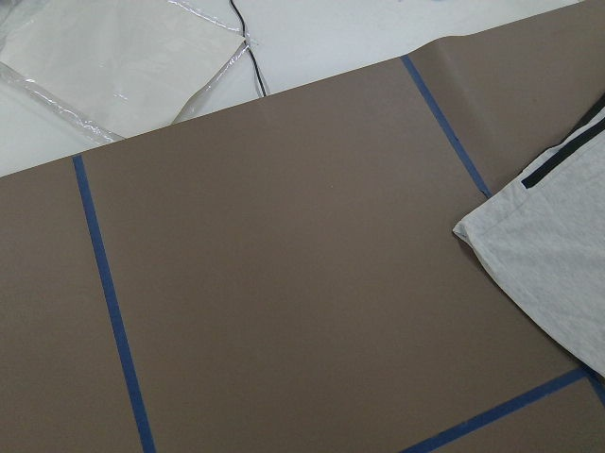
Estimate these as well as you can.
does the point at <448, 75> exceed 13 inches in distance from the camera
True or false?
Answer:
true
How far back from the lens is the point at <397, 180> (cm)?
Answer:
I'd say 48.4 centimeters.
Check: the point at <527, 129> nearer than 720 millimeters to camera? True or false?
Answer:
true
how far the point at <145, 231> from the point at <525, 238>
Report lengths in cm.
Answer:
It comes to 39.6 centimeters.
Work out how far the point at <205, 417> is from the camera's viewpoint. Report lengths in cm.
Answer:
Somewhere near 39.3 centimeters.
